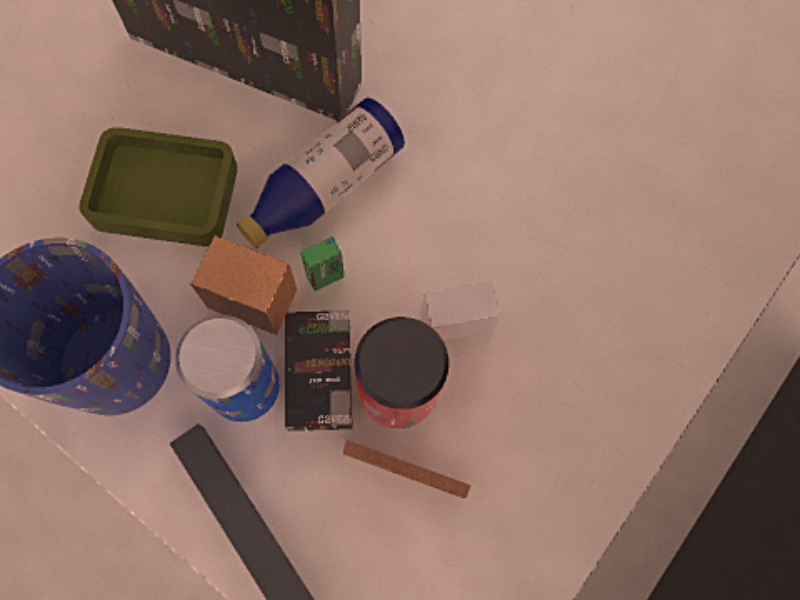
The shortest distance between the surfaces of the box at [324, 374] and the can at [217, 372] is 0.7 cm.
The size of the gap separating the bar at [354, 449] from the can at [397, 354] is 2.5 cm.
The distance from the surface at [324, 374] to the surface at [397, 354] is 10.4 cm.
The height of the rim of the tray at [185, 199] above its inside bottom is 2.1 cm.
